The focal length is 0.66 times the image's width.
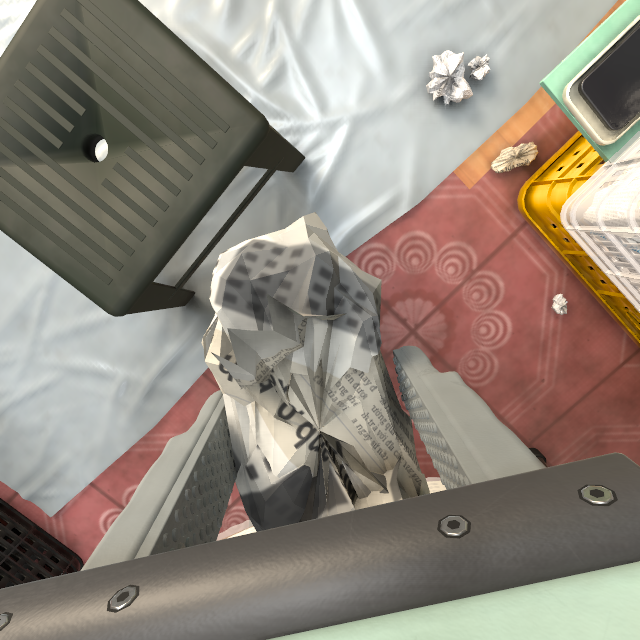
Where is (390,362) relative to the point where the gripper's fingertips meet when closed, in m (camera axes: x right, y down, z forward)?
(0.120, 0.041, 0.548)

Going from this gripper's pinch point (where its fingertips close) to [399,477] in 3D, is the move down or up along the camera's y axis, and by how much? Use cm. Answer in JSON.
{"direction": "down", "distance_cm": 2.7}

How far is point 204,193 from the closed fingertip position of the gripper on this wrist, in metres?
0.32

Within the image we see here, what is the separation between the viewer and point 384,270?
0.70 meters

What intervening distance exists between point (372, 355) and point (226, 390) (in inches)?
2.07

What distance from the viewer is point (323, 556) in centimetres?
6.3

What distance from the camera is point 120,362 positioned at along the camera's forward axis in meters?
0.73

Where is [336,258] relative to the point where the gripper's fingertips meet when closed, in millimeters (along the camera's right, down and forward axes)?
(6, -52, -41)

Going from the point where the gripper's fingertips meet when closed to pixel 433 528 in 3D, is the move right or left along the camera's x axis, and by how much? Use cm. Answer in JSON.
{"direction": "right", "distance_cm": 1.7}

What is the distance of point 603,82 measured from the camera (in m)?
0.45

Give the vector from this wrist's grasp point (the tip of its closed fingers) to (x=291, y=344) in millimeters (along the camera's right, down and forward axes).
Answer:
(-8, -24, -49)

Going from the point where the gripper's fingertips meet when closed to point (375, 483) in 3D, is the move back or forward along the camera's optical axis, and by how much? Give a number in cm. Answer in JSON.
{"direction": "back", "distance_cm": 3.0}

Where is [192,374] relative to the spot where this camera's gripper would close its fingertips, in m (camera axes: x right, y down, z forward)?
(-0.217, 0.061, 0.548)

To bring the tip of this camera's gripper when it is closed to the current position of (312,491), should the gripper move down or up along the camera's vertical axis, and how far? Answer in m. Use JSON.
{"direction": "down", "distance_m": 0.031}

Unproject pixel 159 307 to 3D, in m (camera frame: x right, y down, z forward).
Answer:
(-0.218, -0.017, 0.584)

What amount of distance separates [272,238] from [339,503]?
0.322 feet

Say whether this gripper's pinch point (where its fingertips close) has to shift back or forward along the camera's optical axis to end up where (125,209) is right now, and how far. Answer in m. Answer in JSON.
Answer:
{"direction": "forward", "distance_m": 0.256}

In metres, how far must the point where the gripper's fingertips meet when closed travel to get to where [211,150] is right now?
0.33

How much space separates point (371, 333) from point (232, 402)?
0.06 metres

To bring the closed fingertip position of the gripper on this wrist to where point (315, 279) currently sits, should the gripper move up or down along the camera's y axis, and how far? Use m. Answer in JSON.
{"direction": "up", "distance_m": 0.044}
